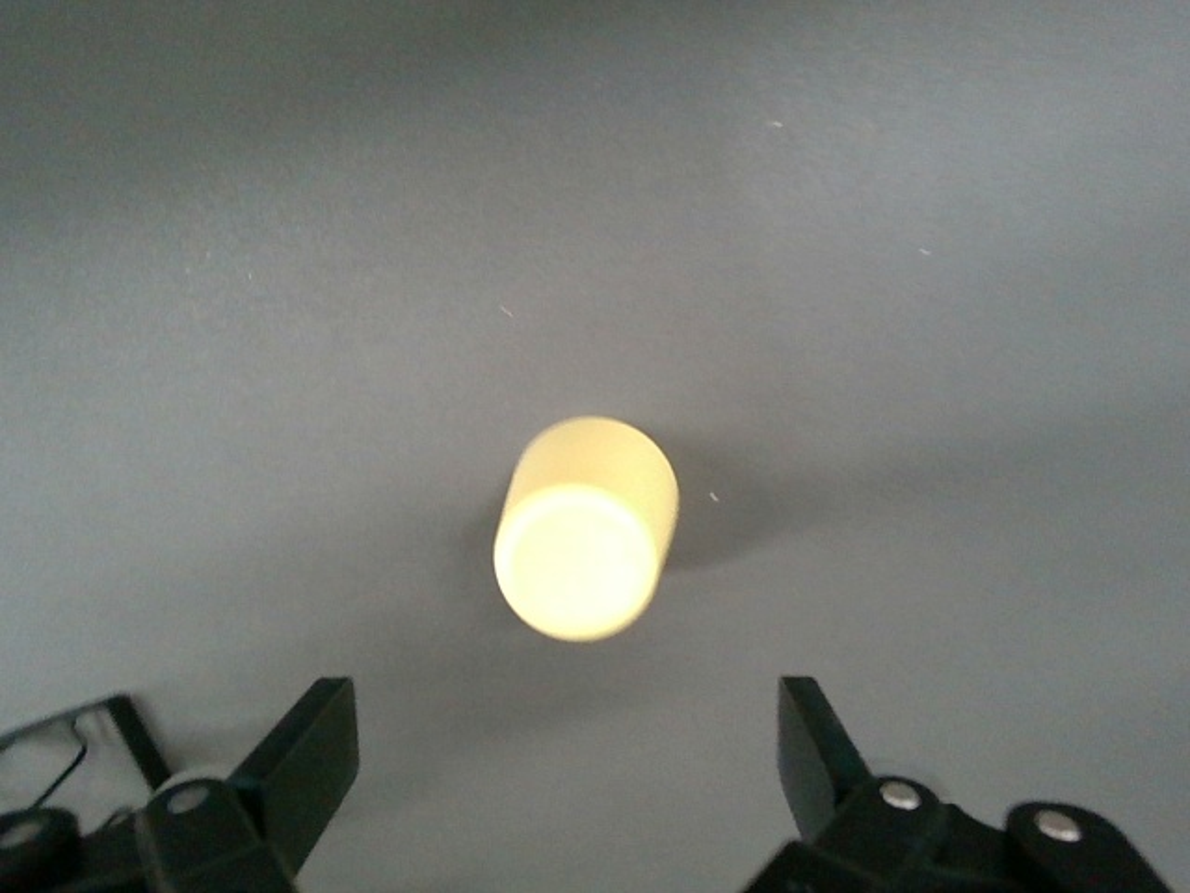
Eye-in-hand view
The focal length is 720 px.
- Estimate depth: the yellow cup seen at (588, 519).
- 243mm from the camera.
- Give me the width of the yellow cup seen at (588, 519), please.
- I'd say 60mm.
